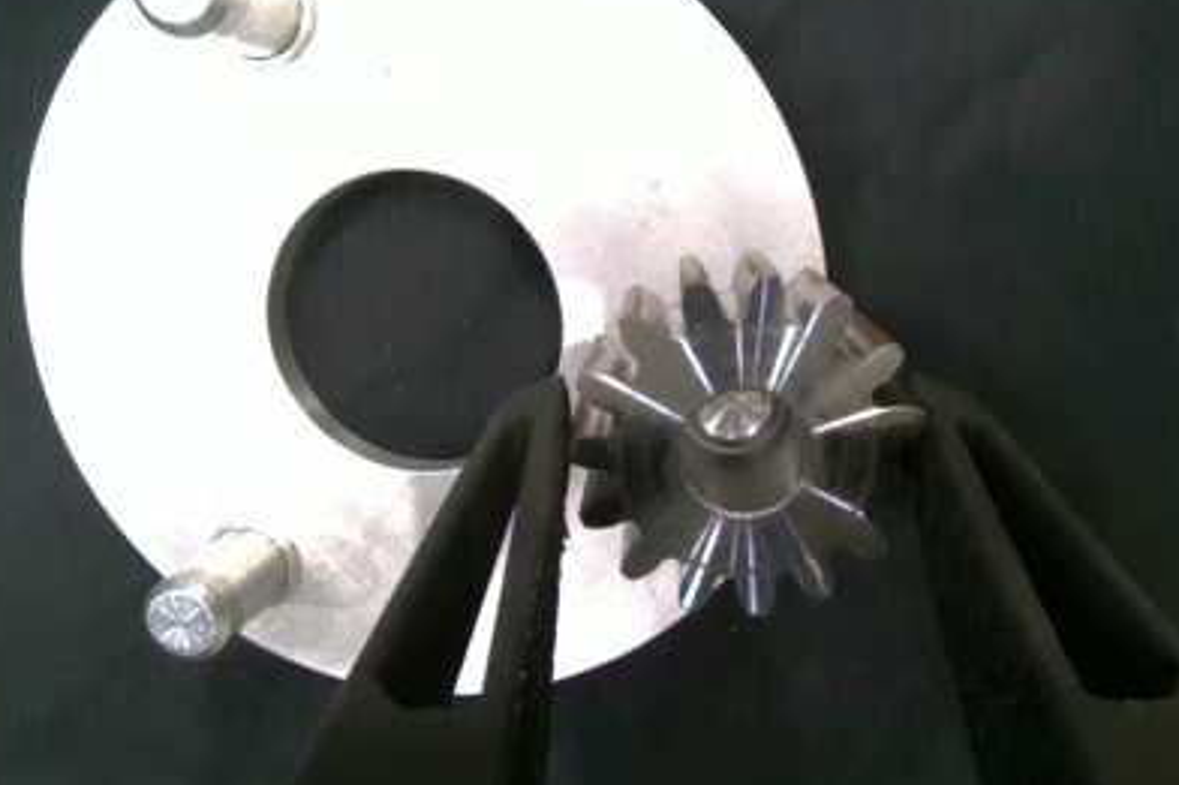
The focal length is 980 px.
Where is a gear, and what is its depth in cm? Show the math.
Location: (735, 425)
Edges: (578, 388), (872, 477)
Size in the image = √((872 − 578)² + (477 − 388)²) = 307 px
Real size ≈ 3.7 cm
Depth = focal length × real size / size in the image = 980 × 3.7 / 307 = 11.8 cm
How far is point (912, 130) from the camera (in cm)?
15.8
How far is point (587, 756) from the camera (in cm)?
19.2
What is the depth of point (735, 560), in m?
0.117
